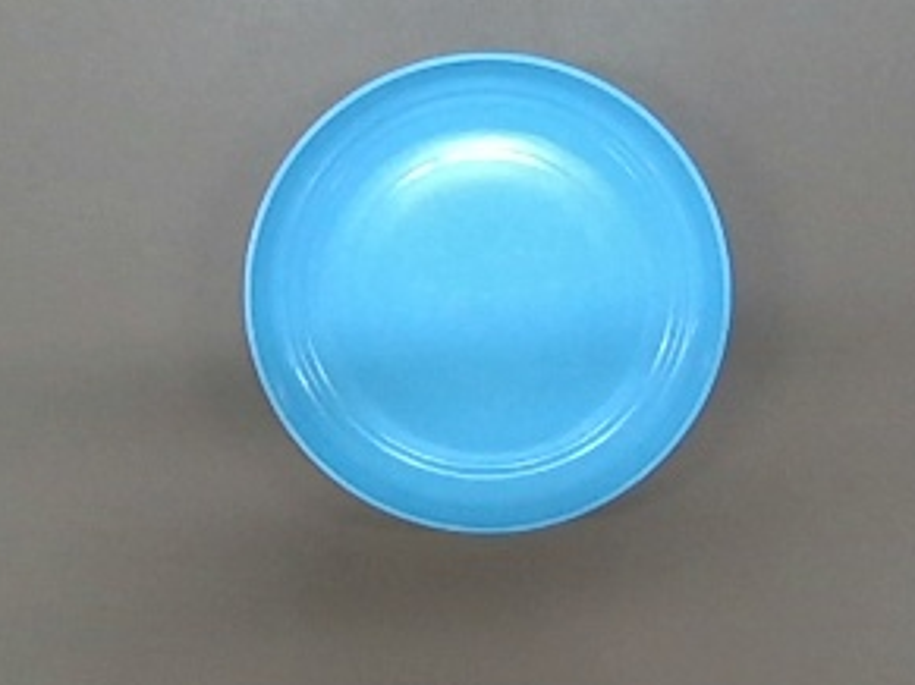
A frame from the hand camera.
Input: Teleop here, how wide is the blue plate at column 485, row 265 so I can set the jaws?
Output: Somewhere near 19.7 centimeters.
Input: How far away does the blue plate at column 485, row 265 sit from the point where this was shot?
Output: Somewhere near 51.3 centimeters.
